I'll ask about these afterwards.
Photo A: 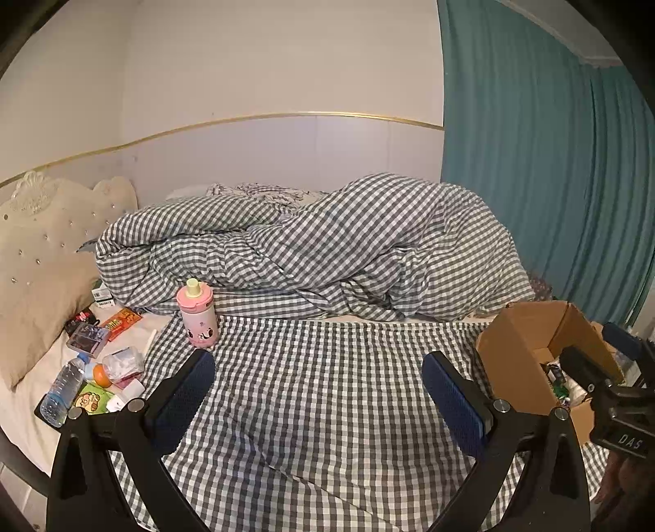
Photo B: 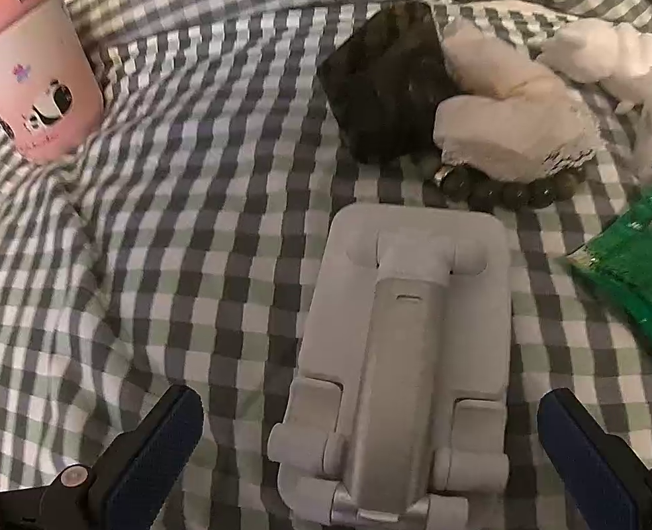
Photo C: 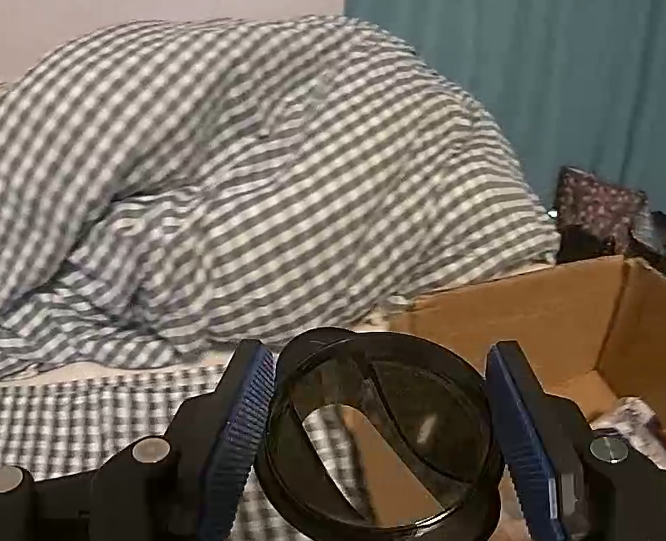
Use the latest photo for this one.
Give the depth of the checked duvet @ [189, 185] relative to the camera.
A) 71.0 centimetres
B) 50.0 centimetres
B) 50.0 centimetres

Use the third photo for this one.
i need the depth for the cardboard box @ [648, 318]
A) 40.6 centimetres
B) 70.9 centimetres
A) 40.6 centimetres

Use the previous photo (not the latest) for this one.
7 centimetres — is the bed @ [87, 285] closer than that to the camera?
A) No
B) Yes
A) No

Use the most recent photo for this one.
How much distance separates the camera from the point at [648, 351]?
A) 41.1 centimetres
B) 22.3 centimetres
A) 41.1 centimetres

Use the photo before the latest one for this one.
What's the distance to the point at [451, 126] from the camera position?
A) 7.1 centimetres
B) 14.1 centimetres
B) 14.1 centimetres

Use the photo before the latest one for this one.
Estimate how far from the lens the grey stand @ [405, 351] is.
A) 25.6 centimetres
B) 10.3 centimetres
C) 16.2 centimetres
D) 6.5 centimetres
B) 10.3 centimetres

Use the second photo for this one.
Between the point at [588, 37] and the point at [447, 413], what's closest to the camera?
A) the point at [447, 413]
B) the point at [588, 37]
A) the point at [447, 413]

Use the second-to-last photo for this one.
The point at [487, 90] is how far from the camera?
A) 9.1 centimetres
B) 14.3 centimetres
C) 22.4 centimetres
B) 14.3 centimetres

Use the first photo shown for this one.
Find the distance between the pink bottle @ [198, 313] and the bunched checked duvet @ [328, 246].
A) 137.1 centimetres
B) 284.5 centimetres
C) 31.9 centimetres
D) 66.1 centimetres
C) 31.9 centimetres

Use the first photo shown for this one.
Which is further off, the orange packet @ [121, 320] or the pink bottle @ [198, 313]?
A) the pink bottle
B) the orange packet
B) the orange packet

